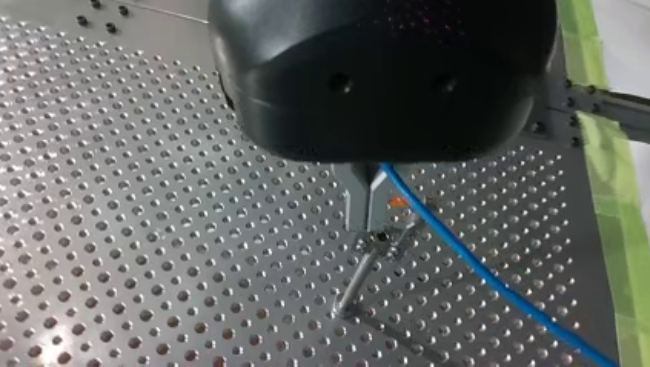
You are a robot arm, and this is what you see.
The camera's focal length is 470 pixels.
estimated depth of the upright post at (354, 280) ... 31.4 centimetres
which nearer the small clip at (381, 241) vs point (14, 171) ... The small clip at (381, 241)
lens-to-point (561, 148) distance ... 48.8 centimetres
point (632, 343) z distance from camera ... 37.8 centimetres
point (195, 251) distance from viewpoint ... 37.0 centimetres
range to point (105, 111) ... 43.4 centimetres
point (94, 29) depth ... 48.6 centimetres
